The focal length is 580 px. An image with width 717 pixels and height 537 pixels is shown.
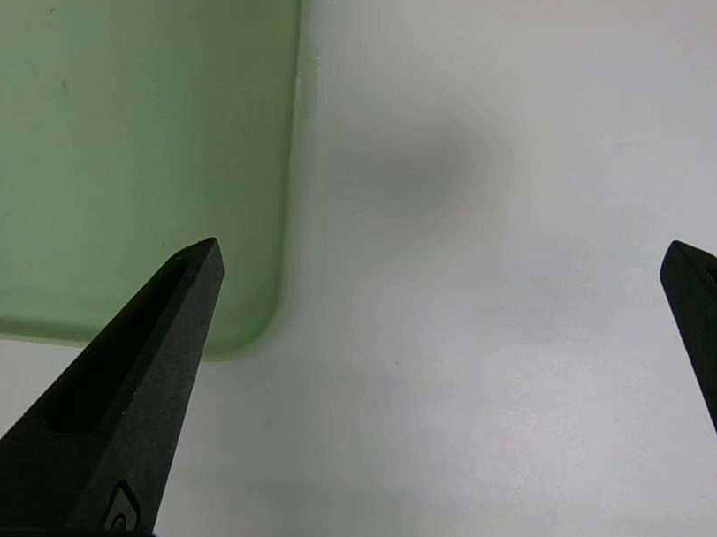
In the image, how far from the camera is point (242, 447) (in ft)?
0.891

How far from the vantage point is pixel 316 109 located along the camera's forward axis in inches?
10.42

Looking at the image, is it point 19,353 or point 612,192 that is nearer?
point 612,192

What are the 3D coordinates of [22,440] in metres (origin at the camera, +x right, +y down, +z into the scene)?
(-0.044, 0.023, 0.077)

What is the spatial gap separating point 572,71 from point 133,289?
0.734 ft

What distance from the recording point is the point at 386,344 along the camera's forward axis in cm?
26.4

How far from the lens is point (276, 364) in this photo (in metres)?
0.269

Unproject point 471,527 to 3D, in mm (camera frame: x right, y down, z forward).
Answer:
(53, 122, 263)

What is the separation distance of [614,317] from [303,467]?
0.525 ft

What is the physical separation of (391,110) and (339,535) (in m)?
0.200

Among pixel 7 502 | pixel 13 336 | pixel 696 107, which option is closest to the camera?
pixel 7 502

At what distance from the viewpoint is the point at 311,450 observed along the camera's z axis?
0.269 m

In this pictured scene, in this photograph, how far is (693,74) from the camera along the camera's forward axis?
0.251m

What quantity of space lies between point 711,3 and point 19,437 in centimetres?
30.1

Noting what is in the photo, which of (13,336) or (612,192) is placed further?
(13,336)

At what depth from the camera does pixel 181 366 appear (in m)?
0.106

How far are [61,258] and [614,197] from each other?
0.256 meters

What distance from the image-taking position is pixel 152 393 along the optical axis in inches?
3.62

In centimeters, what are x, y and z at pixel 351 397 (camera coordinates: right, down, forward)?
(-0.3, 6.0, 26.6)

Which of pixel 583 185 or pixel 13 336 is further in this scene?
pixel 13 336

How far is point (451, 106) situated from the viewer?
26.0 centimetres

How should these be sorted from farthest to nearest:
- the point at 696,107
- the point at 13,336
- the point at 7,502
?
the point at 13,336, the point at 696,107, the point at 7,502

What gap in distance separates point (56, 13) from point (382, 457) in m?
0.252
